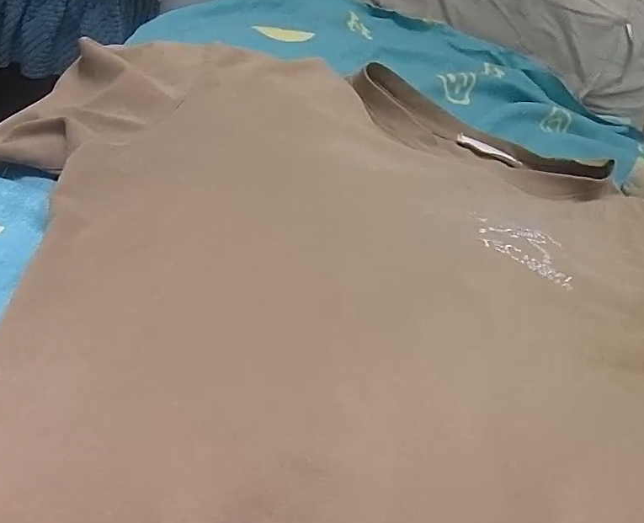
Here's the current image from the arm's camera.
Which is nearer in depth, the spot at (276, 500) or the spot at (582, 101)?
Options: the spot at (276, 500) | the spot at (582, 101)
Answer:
the spot at (276, 500)
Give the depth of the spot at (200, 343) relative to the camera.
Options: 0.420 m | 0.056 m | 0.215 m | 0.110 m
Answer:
0.215 m
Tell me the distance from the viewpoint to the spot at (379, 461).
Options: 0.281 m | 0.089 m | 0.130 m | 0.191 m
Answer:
0.191 m
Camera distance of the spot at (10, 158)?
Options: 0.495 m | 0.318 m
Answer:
0.318 m
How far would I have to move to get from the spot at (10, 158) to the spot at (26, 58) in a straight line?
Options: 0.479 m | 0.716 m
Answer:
0.716 m
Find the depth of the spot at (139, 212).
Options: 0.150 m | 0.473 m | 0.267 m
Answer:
0.267 m
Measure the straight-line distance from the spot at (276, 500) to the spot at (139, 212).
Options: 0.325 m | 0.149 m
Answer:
0.149 m
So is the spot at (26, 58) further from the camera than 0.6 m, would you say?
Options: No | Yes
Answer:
Yes
